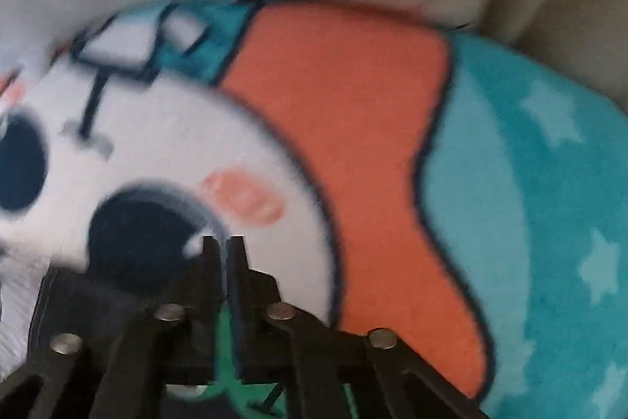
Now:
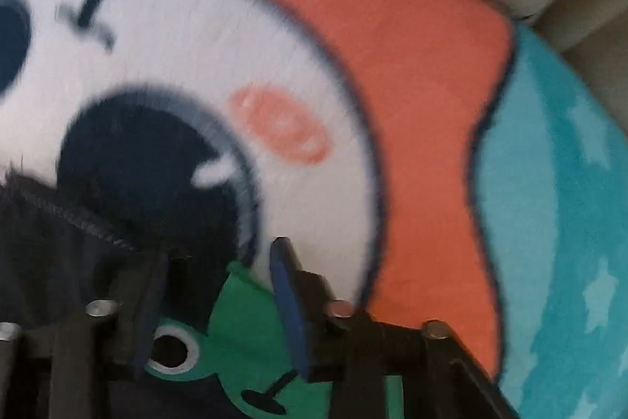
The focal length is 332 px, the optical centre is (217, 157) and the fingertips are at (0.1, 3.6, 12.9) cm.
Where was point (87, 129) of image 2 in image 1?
[103, 225]
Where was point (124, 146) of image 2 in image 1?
[132, 236]
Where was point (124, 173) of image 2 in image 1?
[135, 254]
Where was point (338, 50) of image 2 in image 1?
[281, 124]
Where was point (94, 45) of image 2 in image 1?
[96, 154]
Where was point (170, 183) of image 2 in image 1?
[169, 259]
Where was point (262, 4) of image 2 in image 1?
[216, 98]
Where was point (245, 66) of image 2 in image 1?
[210, 154]
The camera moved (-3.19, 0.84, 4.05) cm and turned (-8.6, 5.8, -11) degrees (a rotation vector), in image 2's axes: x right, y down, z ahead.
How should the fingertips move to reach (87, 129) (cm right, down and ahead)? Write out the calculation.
In image 1: (103, 225)
Lens distortion: small
Without the rotation = (103, 225) rotated by (8.6, -5.8, 11) degrees = (60, 150)
Parallax in x = 60 - 87 = -27 px
Pixels from centre = 60 - 217 = -157 px
Depth = (focal length * move right - pixels from centre * move ahead) / parallax = (332 * (-3.19) - (-157) * 4.05) / (-27) = (-1059.08 - (-635.85)) / (-27) = -423.23 / (-27) = 15.7 cm
Right of the camera ≈ -6.6 cm
Down from the camera ≈ -1.4 cm
Offset = (right, down, depth) - fingertips = (-6.6, -1.4, 15.7) - (0.1, 3.6, 12.9) = (-6.7, -5.0, 2.8) cm
Is that point where the fingertips would close? no
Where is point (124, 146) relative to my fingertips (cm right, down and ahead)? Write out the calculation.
In image 1: (132, 236)
Lens distortion: too large to triangulate
Estimated depth ≈ 14.5 cm
Right of the camera = (x - centre x) * depth / focal length = (124 - 217) * 14.5 / 332 = -4.1 cm
Down from the camera = (y - centre y) * depth / focal length = (146 - 157) * 14.5 / 332 = -0.5 cm
Offset = (right, down, depth) - fingertips = (-4.1, -0.5, 14.5) - (0.1, 3.6, 12.9) = (-4.2, -4.1, 1.6) cm
Is that point where the fingertips would close? no
